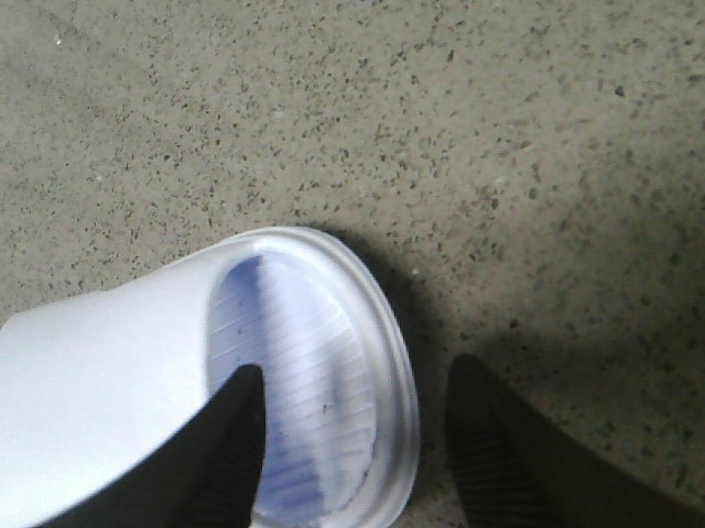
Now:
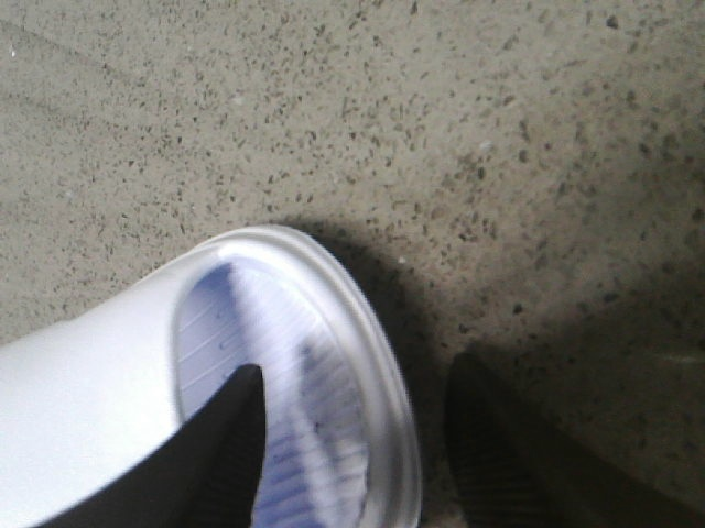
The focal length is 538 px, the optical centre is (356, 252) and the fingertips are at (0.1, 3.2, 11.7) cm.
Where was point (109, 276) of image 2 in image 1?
[131, 259]
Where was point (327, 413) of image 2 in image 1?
[337, 396]
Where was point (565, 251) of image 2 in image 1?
[560, 277]
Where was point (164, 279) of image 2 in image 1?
[202, 263]
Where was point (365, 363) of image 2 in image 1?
[379, 353]
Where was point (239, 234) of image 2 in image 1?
[272, 232]
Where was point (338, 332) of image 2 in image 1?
[358, 324]
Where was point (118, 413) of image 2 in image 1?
[152, 374]
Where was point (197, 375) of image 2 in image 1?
[219, 352]
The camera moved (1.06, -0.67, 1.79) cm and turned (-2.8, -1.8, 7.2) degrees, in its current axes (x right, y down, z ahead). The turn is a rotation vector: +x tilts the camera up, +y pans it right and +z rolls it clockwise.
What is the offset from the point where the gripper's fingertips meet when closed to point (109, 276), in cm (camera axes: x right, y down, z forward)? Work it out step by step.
In image 1: (131, 259)
Lens distortion: small
Corrected for the turn = (131, 259) rotated by (2.8, 1.8, -7.2) degrees = (152, 260)
Parallax in x = 152 - 109 = 43 px
Pixels from centre = 152 - 356 = -204 px
Depth = (focal length × move right - pixels from centre × move ahead) / parallax = (538 × 1.06 - (-204) × 1.79) / 43 = (570.28 - (-365.16)) / 43 = 935.44 / 43 = 21.8 cm
Right of the camera = (x - centre x) × depth / focal length = (109 - 356) × 21.8 / 538 = -10.0 cm
Down from the camera = (y - centre y) × depth / focal length = (276 - 252) × 21.8 / 538 = 1.0 cm
From the fingertips = (right, down, depth) - fingertips = (-10.0, 1.0, 21.8) - (0.1, 3.2, 11.7) = (-10.1, -2.2, 10.1) cm
Is that point where the fingertips would close? no
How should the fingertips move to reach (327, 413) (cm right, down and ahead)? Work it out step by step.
In image 1: (337, 396)
Lens distortion: small
Corrected for the turn = (337, 396) rotated by (2.8, 1.8, -7.2) degrees = (370, 368)
Parallax in y = 368 - 413 = -45 px
Pixels from centre = 368 - 252 = 116 px
Depth = (focal length × move down - pixels from centre × move ahead) / parallax = (538 × (-0.67) - 116 × 1.79) / (-45) = (-360.46 - 207.64) / (-45) = -568.1 / (-45) = 12.6 cm
Right of the camera = (x - centre x) × depth / focal length = (327 - 356) × 12.6 / 538 = -0.7 cm
Down from the camera = (y - centre y) × depth / focal length = (413 - 252) × 12.6 / 538 = 3.8 cm
From the fingertips = (right, down, depth) - fingertips = (-0.7, 3.8, 12.6) - (0.1, 3.2, 11.7) = (-0.8, 0.6, 0.9) cm
Is that point where the fingertips would close? maybe
